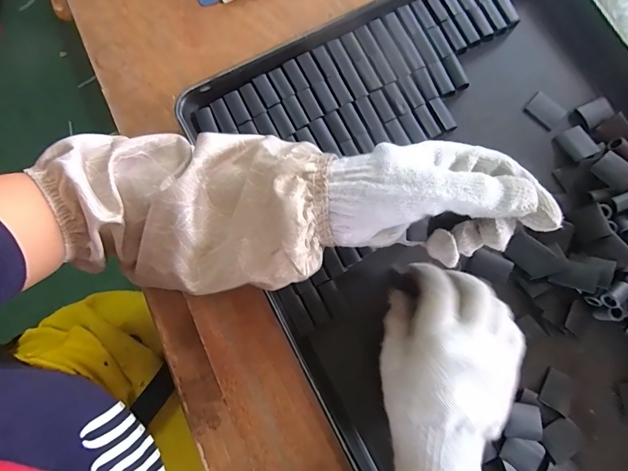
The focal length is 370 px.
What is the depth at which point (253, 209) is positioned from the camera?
237mm

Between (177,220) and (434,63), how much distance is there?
266mm

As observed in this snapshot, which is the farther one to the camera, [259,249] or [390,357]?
[390,357]

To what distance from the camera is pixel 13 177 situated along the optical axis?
264 mm

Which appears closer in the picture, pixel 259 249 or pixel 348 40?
pixel 259 249

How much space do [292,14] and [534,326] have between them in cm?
37.3

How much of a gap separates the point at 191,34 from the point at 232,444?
15.02 inches

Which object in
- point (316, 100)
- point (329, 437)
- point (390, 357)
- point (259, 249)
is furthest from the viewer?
point (316, 100)

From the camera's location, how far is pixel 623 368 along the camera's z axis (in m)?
0.310

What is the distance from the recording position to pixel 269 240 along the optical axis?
23.0 cm

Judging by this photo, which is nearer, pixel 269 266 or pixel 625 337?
pixel 269 266

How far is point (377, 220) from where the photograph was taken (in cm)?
22.8

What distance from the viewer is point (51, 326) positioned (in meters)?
0.453

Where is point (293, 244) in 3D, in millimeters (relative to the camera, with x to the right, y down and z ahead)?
(-13, 6, 227)

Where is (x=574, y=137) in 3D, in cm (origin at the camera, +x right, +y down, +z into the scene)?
(24.0, -9.0, 34.0)

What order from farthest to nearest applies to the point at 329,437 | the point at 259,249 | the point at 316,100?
the point at 316,100, the point at 329,437, the point at 259,249

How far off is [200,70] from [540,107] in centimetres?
32.7

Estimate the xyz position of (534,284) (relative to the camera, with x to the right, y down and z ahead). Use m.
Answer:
(0.186, 0.042, 0.312)

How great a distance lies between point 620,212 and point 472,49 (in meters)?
0.200

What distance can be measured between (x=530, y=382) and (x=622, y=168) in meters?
0.200

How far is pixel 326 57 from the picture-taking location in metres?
0.343

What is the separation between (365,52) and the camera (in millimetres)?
349

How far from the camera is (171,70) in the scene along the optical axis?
356 millimetres
